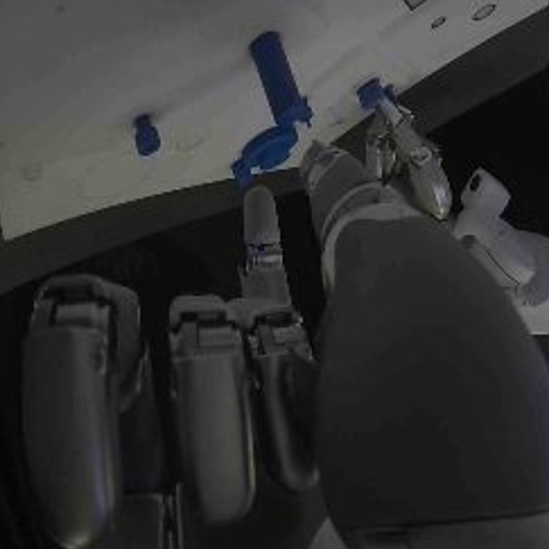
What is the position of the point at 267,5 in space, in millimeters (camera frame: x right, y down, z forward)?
(-7, -95, 116)

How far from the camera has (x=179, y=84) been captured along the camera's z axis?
141 millimetres

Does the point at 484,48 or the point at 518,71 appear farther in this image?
the point at 518,71

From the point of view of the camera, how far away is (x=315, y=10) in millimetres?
135

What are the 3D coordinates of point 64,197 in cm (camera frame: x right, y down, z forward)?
(-15.9, -4.4, 19.9)

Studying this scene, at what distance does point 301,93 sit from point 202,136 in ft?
0.282

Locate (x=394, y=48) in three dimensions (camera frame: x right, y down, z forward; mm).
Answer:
(94, -151, 210)

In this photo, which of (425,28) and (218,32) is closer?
(218,32)

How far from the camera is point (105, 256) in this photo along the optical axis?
39.0 centimetres

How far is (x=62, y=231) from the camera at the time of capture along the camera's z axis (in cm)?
25.0

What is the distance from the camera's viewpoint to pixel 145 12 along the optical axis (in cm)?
9.2

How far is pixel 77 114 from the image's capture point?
119 mm

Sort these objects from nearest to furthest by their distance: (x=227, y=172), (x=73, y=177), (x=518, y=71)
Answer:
(x=73, y=177), (x=227, y=172), (x=518, y=71)

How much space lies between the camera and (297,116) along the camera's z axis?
5.55 inches

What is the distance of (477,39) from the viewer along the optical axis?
0.230 metres

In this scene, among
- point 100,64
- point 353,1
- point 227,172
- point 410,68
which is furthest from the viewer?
point 227,172

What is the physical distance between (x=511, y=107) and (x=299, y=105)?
4.708ft

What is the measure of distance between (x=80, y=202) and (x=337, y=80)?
227 millimetres

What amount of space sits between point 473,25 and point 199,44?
0.800 feet

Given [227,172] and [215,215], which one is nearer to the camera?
[227,172]

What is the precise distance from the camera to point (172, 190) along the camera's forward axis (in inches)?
12.30

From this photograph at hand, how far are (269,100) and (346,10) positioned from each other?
75mm

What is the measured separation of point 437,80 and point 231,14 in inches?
13.25
